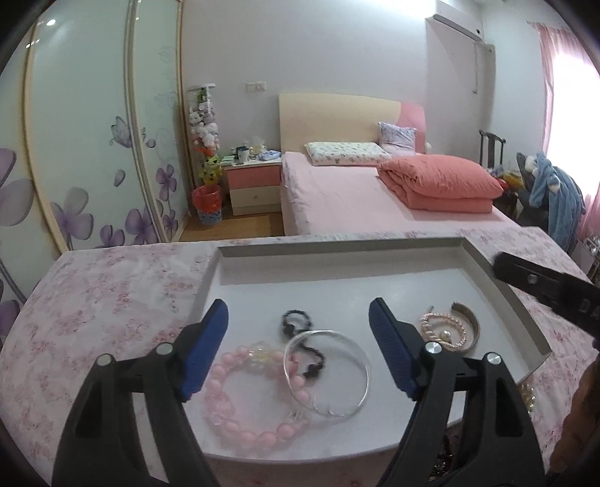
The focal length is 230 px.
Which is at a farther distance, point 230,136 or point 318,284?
point 230,136

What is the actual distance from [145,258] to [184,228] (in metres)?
1.71

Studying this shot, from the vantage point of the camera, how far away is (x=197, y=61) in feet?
4.68

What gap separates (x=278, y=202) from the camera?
1931mm

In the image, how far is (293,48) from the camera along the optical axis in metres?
1.49

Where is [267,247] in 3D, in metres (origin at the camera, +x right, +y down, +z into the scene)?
(-0.035, 0.004, 0.253)

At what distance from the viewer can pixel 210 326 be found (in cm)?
9.0

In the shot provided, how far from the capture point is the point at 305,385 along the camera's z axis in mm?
149

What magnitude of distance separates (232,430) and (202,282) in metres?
0.13

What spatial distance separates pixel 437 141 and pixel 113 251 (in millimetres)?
2848

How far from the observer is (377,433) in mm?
113

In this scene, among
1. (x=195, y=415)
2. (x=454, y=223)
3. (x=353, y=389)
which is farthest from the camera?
(x=454, y=223)

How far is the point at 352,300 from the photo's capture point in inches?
8.83

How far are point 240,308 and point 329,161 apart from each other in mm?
1605

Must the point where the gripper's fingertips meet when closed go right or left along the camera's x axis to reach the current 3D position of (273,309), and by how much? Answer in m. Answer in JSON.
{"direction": "left", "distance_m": 0.024}

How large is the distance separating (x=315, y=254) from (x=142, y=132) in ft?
4.82

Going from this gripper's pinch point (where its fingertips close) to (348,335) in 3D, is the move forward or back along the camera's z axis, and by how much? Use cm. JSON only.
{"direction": "forward", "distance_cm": 5.9}

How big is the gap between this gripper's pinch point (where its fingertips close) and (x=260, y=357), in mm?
78

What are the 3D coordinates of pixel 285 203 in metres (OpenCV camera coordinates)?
(-0.094, -0.272, 1.533)

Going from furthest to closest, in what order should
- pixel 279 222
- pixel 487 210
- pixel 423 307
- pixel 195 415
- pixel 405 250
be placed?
pixel 279 222
pixel 487 210
pixel 405 250
pixel 423 307
pixel 195 415

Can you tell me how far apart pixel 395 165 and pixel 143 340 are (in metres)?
1.40

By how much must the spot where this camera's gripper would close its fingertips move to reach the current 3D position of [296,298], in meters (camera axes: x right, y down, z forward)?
(-0.002, 0.020, 0.098)

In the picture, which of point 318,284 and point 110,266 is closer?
point 318,284

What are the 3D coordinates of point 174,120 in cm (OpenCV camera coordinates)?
(-104.8, -105.0, 152.9)

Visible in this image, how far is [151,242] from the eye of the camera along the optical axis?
50.76 inches

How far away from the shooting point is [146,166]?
1.16m

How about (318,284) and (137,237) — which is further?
(137,237)
